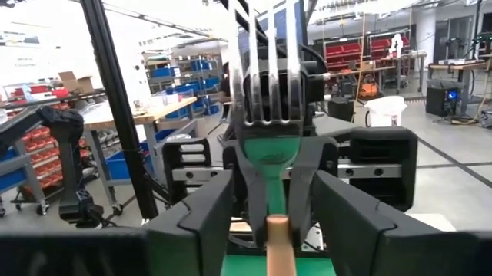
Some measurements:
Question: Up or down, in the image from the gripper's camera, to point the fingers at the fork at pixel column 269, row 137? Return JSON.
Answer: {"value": "up"}

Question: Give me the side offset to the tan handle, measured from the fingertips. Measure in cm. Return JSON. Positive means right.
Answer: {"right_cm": 0.6}

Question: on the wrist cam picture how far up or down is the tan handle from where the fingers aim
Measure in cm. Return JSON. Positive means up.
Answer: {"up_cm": -3.7}

